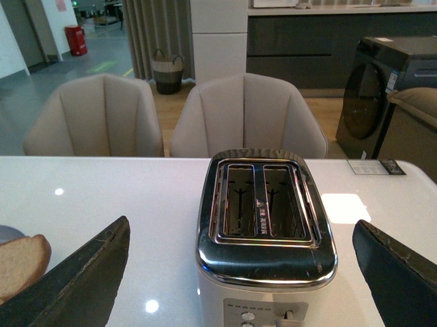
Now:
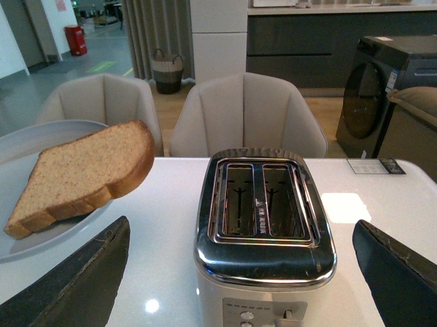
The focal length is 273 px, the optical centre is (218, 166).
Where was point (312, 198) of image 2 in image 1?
[313, 199]
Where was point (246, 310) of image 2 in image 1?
[247, 311]
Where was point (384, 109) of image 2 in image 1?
[384, 110]
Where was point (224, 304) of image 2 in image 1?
[225, 305]
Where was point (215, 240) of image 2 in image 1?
[216, 241]
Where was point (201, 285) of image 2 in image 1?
[202, 286]
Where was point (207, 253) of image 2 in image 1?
[208, 254]
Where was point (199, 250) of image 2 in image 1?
[200, 250]
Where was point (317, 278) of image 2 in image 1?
[318, 279]
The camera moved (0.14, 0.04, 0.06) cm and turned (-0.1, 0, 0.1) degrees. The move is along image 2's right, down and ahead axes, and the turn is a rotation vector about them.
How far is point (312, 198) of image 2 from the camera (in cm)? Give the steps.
Same point in image 1: (313, 199)
Lens distortion: small
With the camera's turn undone = (313, 199) rotated by (0.1, 0, -0.1) degrees = (313, 198)
Disparity in x = 313 - 312 = 1 px, too small to triangulate
Estimated depth ~ 34.3 cm
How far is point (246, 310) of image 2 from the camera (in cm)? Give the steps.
Same point in image 1: (247, 311)
Lens distortion: small
With the camera's turn undone = (247, 311) rotated by (0.1, 0, -0.1) degrees = (247, 310)
Disparity in x = 247 - 246 = 1 px, too small to triangulate
Estimated depth ~ 27.4 cm
